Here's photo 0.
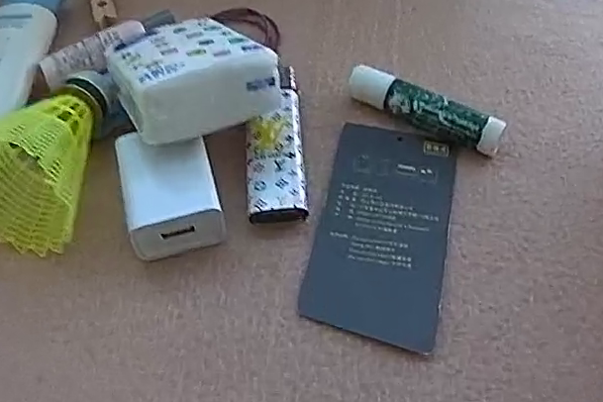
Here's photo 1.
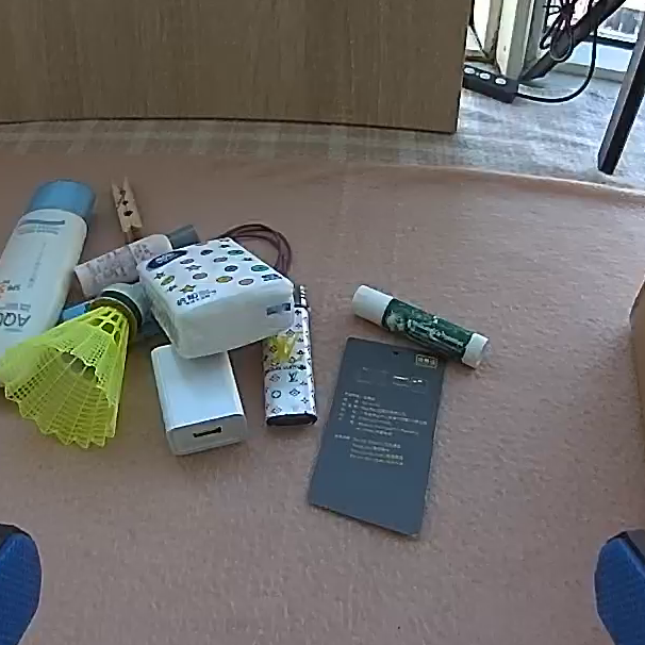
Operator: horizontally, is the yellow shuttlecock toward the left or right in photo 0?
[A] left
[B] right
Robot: [A] left
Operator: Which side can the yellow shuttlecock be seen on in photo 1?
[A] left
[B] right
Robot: [A] left
